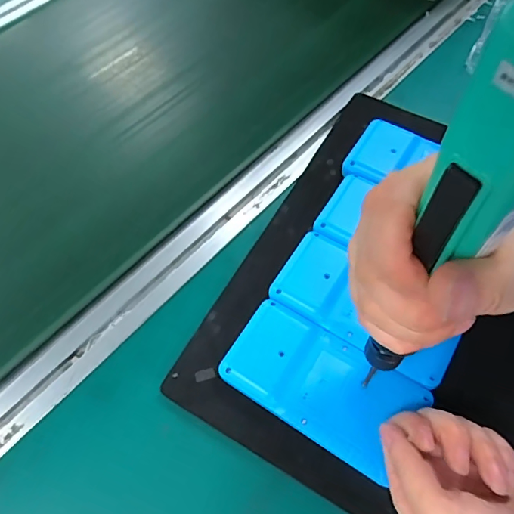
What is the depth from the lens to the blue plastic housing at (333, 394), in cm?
30.4
